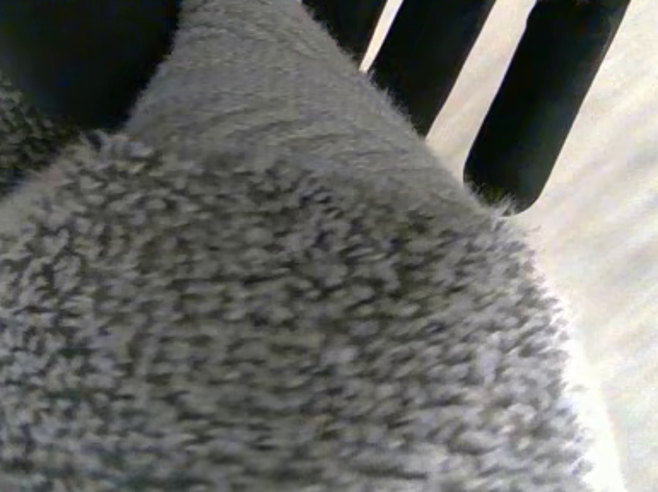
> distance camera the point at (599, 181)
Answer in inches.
Roughly 22.6 in.
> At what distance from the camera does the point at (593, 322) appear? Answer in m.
Roughly 0.562 m.
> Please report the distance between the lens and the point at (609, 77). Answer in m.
Roughly 0.581 m.
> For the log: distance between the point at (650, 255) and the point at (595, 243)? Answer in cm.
Roughly 4.1 cm.
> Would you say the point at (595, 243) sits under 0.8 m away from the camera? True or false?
True.
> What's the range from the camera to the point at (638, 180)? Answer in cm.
Roughly 56.4 cm.
